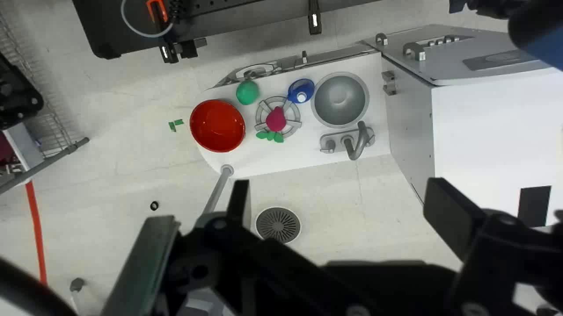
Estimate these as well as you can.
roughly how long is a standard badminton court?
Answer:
A standard badminton court is about 13.4 metres long.
How far does the camera sit from the bowl @ (217,126)? Reply in plain English.
Answer:
The camera depth at the bowl @ (217,126) is 3.1 feet.
distance camera the surface at (59,59)
Reply in plain English.
Answer:
Measured from the camera, the surface at (59,59) is 4.6 feet away.
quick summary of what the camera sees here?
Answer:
A top-down view of a small white toy-like kitchen counter with a sink, faucet, burner, red bowl and a few colourful items, with black gripper parts along the bottom edge and a pale floor below.
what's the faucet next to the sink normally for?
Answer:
It's normally used to run water into the sink for washing or filling things.
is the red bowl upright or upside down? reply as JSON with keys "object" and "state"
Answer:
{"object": "red bowl", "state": "upright"}
Can you tell how far the surface at (112,260) is from the camera? Reply in plain English.
Answer:
The estimated depth of the surface at (112,260) from the camera is 6.2 feet.
dist the surface at (126,69) to the bowl @ (217,126)? Reply in plain English.
Answer:
distance from the surface at (126,69) to the bowl @ (217,126) is roughly 2.4 feet
